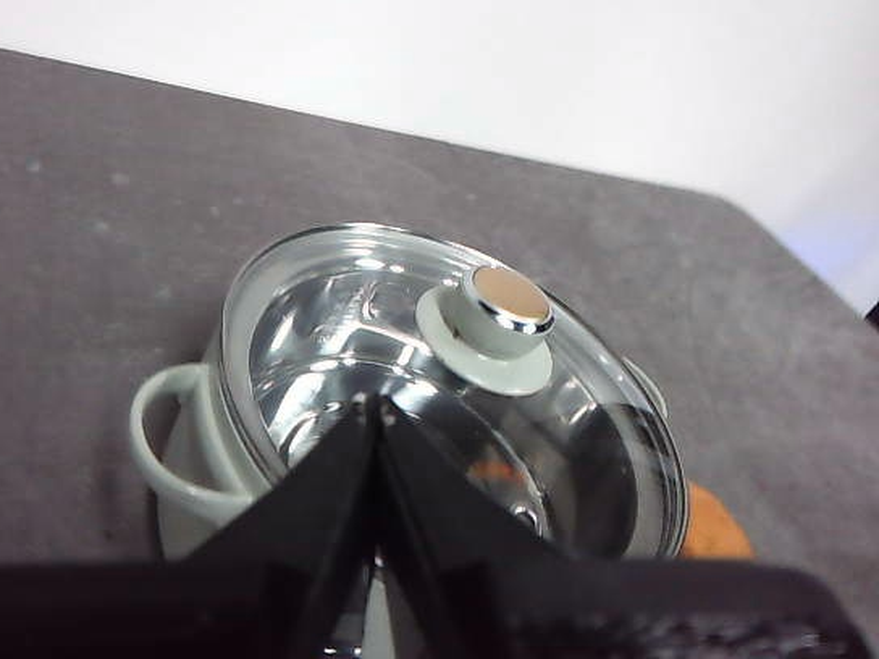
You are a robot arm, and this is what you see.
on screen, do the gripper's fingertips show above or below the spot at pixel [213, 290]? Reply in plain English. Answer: The gripper's fingertips appear below the spot at pixel [213, 290] in the photo.
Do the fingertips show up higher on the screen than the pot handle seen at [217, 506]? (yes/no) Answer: Yes.
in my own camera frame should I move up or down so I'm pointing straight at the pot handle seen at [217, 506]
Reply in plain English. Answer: Pointing the TCP at the pot handle seen at [217, 506] means moving it in the image down.
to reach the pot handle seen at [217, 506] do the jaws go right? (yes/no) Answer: no
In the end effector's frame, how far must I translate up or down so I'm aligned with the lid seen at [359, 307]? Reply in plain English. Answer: In the tool frame, the vertical correction needed to align with the lid seen at [359, 307] is 9.8 centimetres down.
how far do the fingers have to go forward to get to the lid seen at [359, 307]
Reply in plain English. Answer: Along where the gripper points, the separation between its tips and the lid seen at [359, 307] is 28.0 centimetres.
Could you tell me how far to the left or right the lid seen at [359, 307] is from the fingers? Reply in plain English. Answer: Centering the tool tip on the lid seen at [359, 307] calls for a sideways translation of 0.8 centimetres left.
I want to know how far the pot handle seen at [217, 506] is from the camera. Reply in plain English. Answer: In camera coordinates, the pot handle seen at [217, 506] has a depth of 27.6 centimetres.
